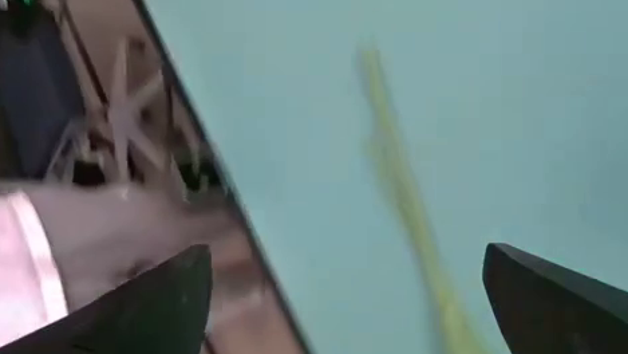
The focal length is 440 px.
How far back from the lens is the spot at pixel (429, 154)? Write numbers in words. twenty-seven centimetres
Under 10 centimetres from the camera, the spot at pixel (433, 99)? no
I want the one farther from the camera, the spot at pixel (498, 15) or the spot at pixel (265, 124). the spot at pixel (265, 124)
Relative to the camera, is the spot at pixel (346, 87) nearer than the spot at pixel (193, 306)? no
From this vantage point, how far off is the spot at pixel (94, 59)? Write numbers in words. two hundred seven centimetres
Distance between the spot at pixel (498, 15) and the spot at pixel (346, 87) please
Write numbers in words. ten centimetres
Estimate the true distance between the spot at pixel (433, 99) and the spot at pixel (94, 59). Write numbers in words. two hundred eighteen centimetres
